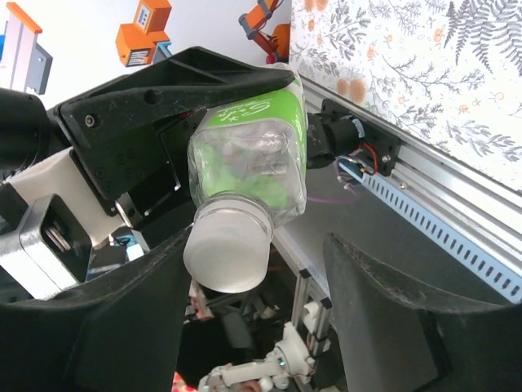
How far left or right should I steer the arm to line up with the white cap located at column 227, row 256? 1.1 centimeters to the left
